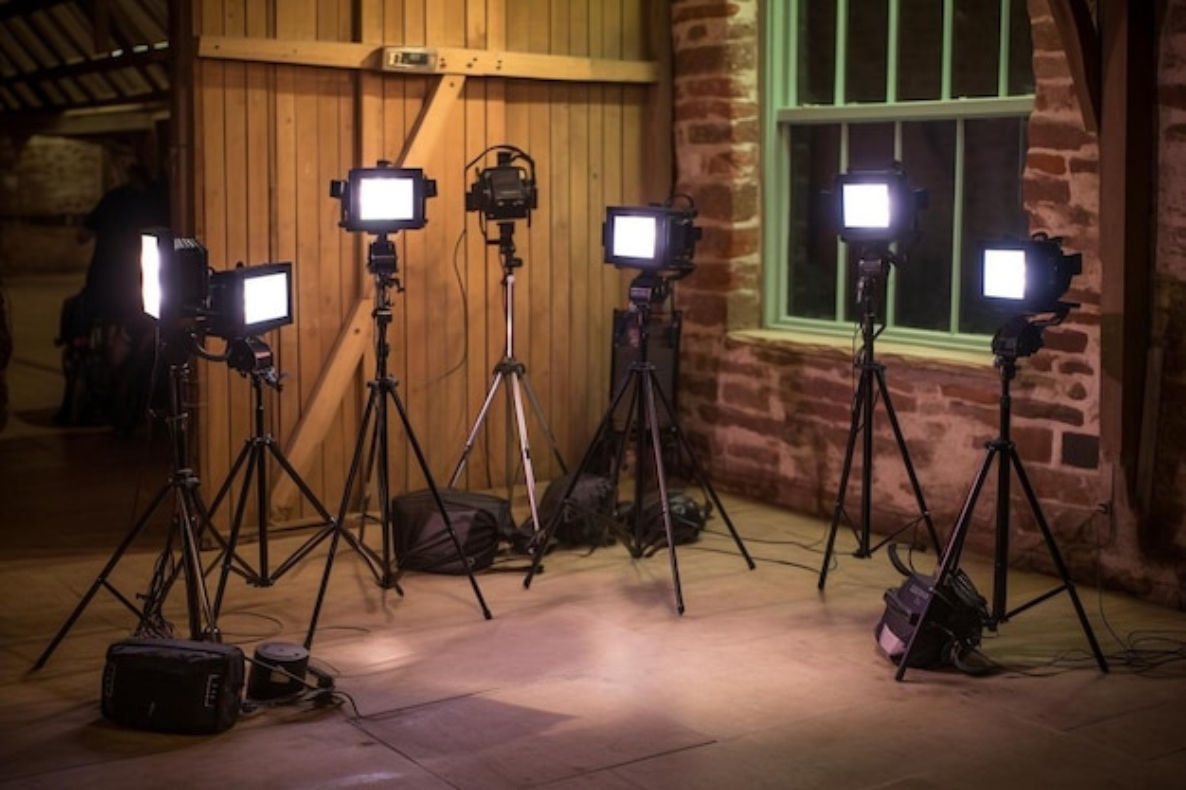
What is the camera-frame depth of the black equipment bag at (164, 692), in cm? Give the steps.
Opposite edges: (101, 681), (243, 692)
Physical size parallel to the image plane ≈ 38.8 cm
Apparent size = √((243 - 101)² + (692 - 681)²) = 142 px
Focal length ≈ 1740 px
Depth = focal length × physical size / apparent size = 1740 × 38.8 / 142 = 475.4 cm
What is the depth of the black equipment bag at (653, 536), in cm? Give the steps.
Opposite edges: (626, 532), (711, 508)
Physical size parallel to the image plane ≈ 35.6 cm
Apparent size = √((711 - 626)² + (532 - 508)²) = 88 px
Depth = focal length × physical size / apparent size = 1740 × 35.6 / 88 = 703.9 cm
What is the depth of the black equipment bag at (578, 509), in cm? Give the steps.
Opposite edges: (539, 508), (607, 508)
Physical size parallel to the image plane ≈ 27.2 cm
Apparent size = 607 - 539 = 68 px
Depth = focal length × physical size / apparent size = 1740 × 27.2 / 68 = 696.0 cm
